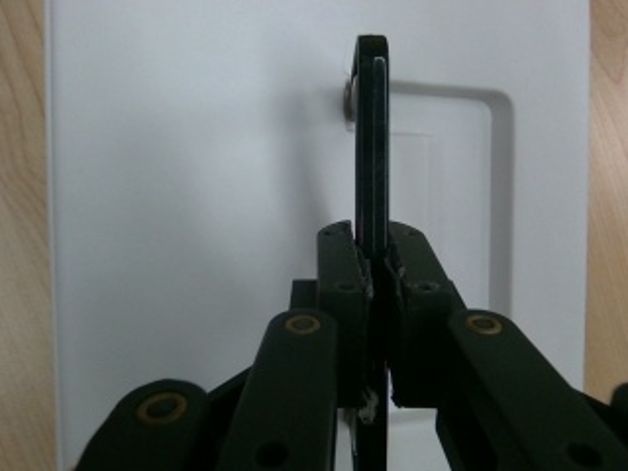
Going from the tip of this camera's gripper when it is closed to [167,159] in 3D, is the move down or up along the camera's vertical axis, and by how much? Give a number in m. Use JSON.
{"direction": "up", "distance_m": 0.028}

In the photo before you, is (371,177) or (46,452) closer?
(371,177)

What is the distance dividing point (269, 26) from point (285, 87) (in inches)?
0.70

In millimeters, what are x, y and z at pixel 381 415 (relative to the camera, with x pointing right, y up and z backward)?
(14, -37, -87)

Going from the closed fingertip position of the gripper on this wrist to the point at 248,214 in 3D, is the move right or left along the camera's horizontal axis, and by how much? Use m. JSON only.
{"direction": "left", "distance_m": 0.033}

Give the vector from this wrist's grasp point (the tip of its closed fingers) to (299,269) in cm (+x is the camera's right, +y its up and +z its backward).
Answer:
(-1.8, -0.3, -0.2)

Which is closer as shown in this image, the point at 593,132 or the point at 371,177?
the point at 371,177

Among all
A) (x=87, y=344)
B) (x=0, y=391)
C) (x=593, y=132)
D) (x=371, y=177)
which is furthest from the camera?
(x=593, y=132)

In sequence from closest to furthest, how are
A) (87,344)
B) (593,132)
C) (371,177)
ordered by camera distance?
(371,177), (87,344), (593,132)

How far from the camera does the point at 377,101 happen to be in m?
0.087

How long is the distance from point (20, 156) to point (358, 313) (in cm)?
12.6

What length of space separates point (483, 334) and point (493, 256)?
0.091 m

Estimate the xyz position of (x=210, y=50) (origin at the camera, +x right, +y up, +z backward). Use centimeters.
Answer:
(-2.9, 5.3, -12.2)

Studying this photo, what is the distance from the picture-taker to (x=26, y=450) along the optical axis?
143 mm

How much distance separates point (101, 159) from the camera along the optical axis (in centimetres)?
11.8

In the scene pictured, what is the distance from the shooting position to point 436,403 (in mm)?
79

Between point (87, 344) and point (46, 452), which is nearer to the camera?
point (87, 344)

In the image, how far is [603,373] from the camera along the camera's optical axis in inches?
7.31

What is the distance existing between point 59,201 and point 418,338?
10.0cm

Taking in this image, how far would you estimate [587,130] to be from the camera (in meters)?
0.151

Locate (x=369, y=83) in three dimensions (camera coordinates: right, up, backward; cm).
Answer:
(1.2, 3.1, -8.6)

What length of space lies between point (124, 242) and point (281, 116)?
0.057 m

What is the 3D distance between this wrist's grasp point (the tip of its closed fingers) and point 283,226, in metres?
0.025

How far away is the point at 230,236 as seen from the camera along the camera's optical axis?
12.6 cm

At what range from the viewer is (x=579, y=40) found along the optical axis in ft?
0.481

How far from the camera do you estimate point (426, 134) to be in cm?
14.1

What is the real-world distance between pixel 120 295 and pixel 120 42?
7.0 cm
